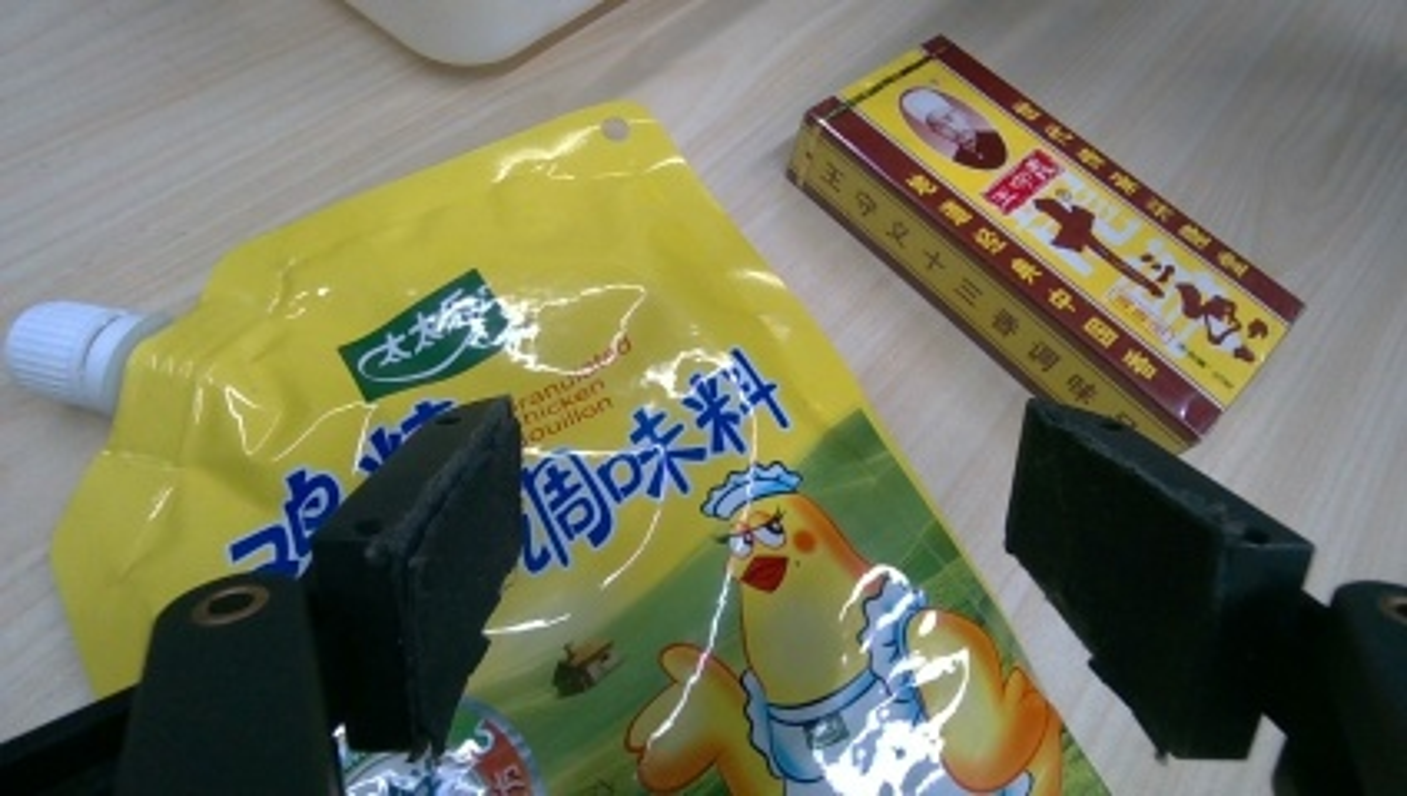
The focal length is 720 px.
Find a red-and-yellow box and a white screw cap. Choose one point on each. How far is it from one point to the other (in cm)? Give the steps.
Red-and-yellow box: at (1043, 240), depth: about 17.4 cm
White screw cap: at (64, 353), depth: about 13.3 cm
Offset in the image plane: about 20.4 cm
Depth offset = 17.4 - 13.3 = 4.1 cm
Straight-line distance = sqrt(offset in the image plane^2 + depth offset^2) = sqrt(20.4^2 + 4.1^2) = 20.8 cm
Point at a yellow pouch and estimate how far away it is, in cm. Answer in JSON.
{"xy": [582, 499], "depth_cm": 13.4}
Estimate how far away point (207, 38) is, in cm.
20.0
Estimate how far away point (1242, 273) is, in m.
0.18
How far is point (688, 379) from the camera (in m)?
0.15
